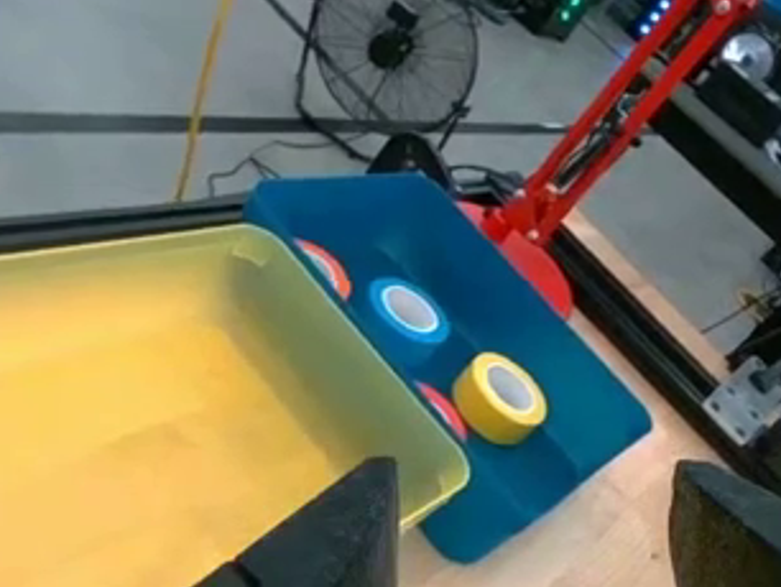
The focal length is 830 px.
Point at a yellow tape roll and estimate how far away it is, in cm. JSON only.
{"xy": [501, 399], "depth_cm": 54.7}
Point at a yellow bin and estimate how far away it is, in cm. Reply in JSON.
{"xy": [29, 430], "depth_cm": 36.7}
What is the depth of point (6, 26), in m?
2.116
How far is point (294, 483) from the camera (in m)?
0.432
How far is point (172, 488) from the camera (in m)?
0.388
